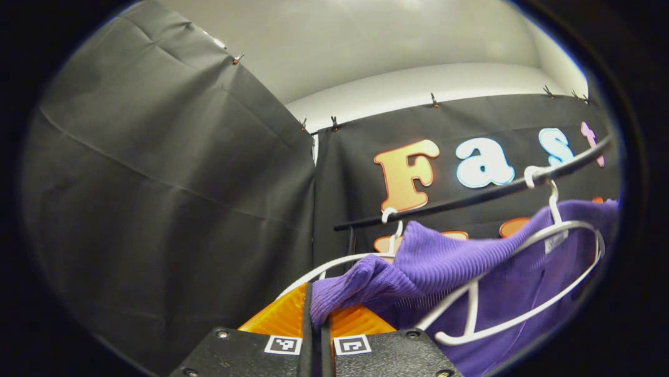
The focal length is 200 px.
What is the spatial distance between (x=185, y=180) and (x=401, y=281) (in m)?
0.523

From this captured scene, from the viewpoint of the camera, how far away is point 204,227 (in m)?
0.433

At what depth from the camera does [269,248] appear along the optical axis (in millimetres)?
628

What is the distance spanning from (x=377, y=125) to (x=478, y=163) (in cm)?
54.5

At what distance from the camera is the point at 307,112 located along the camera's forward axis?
7.203 feet

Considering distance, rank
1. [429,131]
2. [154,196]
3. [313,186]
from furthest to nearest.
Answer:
[313,186] → [429,131] → [154,196]

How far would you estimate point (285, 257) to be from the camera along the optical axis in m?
0.687

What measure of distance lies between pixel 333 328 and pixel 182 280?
1.521 ft

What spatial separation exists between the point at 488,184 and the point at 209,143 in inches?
36.29

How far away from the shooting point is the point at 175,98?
1.230 feet

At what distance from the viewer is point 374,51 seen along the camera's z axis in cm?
158.2

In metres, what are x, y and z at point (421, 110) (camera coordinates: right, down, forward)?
(0.437, -0.435, 0.858)

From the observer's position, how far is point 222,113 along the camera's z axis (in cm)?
55.4

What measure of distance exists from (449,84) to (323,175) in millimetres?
1557

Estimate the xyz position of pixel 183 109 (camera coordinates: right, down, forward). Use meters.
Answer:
(-0.426, -0.261, 0.407)

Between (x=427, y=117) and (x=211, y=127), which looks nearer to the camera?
(x=211, y=127)

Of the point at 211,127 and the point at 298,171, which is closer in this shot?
the point at 211,127

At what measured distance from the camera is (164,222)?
32.8cm

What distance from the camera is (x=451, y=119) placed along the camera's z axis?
2.452 ft

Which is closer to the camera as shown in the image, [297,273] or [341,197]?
[297,273]

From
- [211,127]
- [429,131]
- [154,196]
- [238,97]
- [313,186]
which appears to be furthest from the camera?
[313,186]

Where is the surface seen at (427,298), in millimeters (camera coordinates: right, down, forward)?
(72, 93, 118)

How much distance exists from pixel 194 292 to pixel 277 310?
450mm
